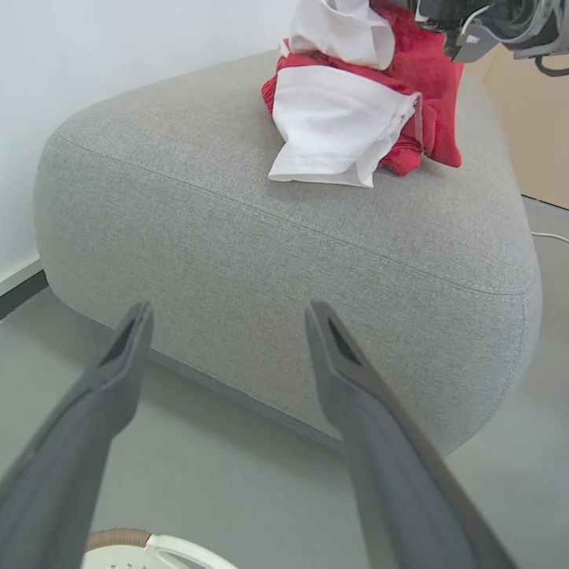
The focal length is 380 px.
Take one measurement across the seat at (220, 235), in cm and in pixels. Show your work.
Real span ≈ 50.9 cm
Endpoints: (34, 210), (540, 278)
Apparent span = √((540 - 34)² + (278 - 210)²) = 511 px
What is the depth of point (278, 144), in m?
0.382
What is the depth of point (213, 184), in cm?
35.4
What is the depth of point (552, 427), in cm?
58.2
